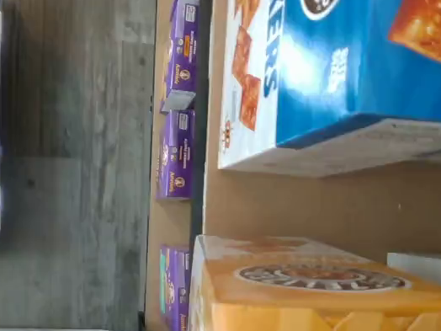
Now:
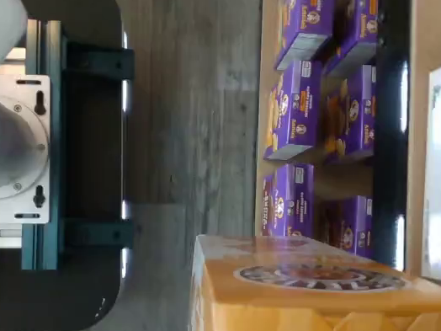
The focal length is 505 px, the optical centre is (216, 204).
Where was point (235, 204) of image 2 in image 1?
[133, 159]
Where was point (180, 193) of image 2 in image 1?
[75, 147]
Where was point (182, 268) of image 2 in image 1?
[77, 224]
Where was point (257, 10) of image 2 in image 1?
out of view
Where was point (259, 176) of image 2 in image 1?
[155, 130]
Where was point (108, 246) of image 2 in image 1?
out of view
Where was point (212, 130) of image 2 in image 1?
[109, 82]
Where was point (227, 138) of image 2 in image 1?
[125, 92]
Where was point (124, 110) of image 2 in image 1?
out of view
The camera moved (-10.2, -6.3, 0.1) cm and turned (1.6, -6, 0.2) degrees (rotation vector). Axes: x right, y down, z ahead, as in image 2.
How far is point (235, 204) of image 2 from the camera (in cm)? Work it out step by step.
Same point in image 1: (133, 159)
Lens distortion: small
Corrected for the turn = (133, 159) rotated by (-1.6, 6, -0.2) degrees = (187, 174)
Parallax in x = 187 − 235 = -48 px
Pixels from centre = 187 − 216 = -29 px
Depth = (focal length × move right − pixels from centre × move ahead) / parallax = (505 × (-10.2) − (-29) × 0.1) / (-48) = (-5151 − (-2.9)) / (-48) = -5148.1 / (-48) = 107.3 cm
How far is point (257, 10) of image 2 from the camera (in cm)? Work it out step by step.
Same point in image 1: out of view, so can't triangulate
Estimated depth ≈ 111.5 cm
